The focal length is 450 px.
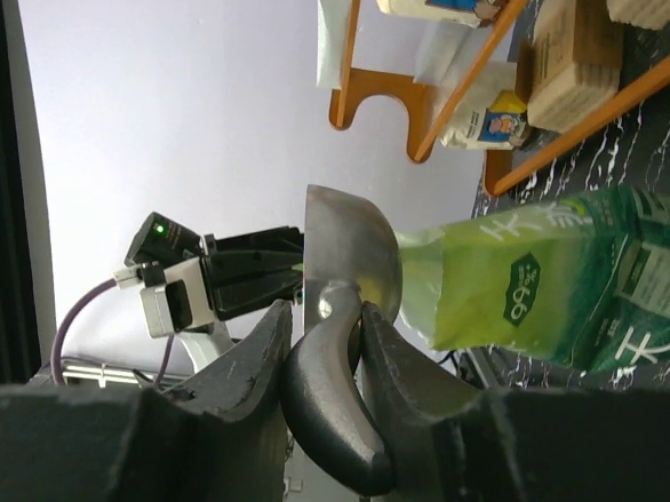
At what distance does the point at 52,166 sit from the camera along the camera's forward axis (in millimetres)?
962

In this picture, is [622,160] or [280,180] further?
[280,180]

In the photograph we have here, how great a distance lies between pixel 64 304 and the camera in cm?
107.5

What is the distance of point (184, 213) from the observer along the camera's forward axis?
986 mm

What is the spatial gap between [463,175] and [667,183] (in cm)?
55.1

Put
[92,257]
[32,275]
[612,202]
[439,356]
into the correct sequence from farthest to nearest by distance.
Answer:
[32,275] > [92,257] > [439,356] > [612,202]

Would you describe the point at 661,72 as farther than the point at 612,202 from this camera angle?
Yes

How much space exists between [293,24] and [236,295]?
0.657 metres

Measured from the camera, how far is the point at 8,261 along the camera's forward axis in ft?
7.885

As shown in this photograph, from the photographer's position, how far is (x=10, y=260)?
2399 mm

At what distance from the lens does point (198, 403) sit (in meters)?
0.069

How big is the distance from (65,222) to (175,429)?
1134 mm

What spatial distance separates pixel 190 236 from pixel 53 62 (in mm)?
696

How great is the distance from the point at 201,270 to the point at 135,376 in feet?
2.800

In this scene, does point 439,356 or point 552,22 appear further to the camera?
point 439,356

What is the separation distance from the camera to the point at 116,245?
1022 millimetres

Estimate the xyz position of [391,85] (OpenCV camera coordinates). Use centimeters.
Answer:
(9.5, -27.8, 75.0)

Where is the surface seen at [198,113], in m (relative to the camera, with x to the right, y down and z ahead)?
(-0.279, -0.280, 0.912)

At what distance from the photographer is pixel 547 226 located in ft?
0.907

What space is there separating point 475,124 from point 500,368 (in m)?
0.370

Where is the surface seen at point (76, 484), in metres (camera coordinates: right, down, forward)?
(-0.017, 0.016, 0.030)

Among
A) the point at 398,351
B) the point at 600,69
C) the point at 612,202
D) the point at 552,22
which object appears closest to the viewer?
the point at 398,351

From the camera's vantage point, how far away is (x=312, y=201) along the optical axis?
0.181 m
